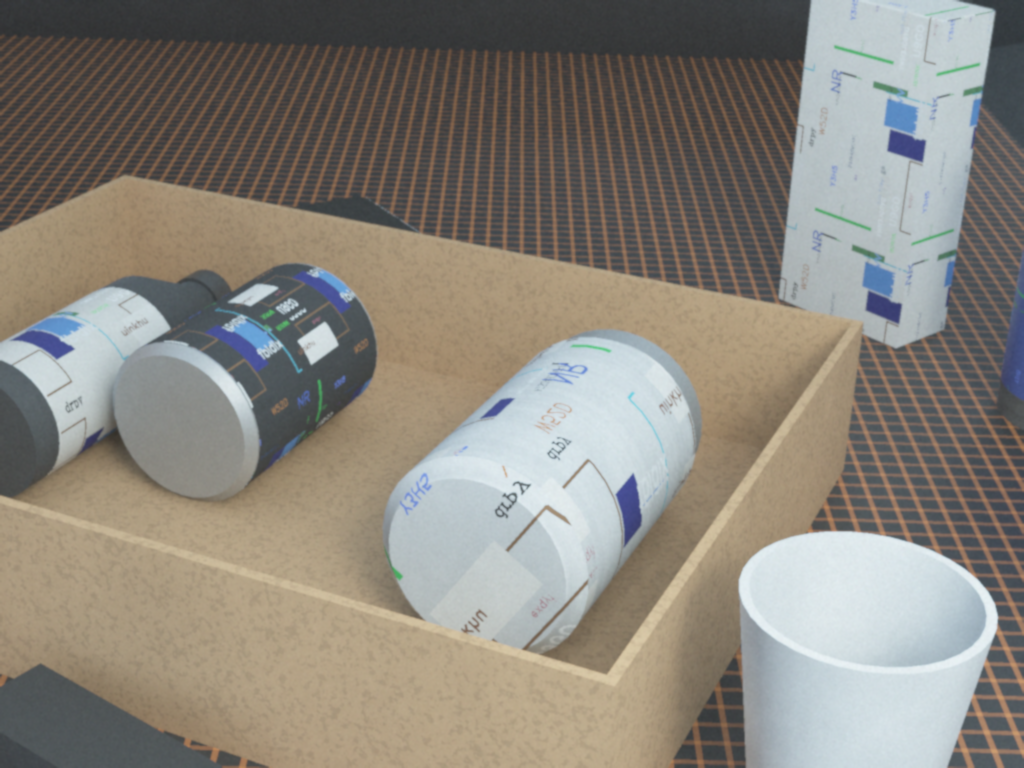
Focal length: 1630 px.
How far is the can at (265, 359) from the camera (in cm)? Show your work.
Actual span ≈ 12.5 cm
Edge pixels: (136, 460), (352, 292)
Apparent span = √((352 − 136)² + (460 − 292)²) = 274 px
Distance from the camera = focal length × actual span / apparent span = 1630 × 12.5 / 274 = 74.4 cm
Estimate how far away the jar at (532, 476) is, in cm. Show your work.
Actual span ≈ 8.0 cm
Edge pixels: (462, 423), (631, 551)
Apparent span = √((631 − 462)² + (551 − 423)²) = 212 px
Distance from the camera = focal length × actual span / apparent span = 1630 × 8.0 / 212 = 61.5 cm
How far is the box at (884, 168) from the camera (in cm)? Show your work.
Actual span ≈ 9.3 cm
Edge pixels: (795, 154), (967, 181)
Apparent span = √((967 − 795)² + (181 − 154)²) = 174 px
Distance from the camera = focal length × actual span / apparent span = 1630 × 9.3 / 174 = 87.1 cm
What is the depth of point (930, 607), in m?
0.517
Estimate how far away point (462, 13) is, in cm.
140.4
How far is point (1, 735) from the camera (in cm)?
53.6
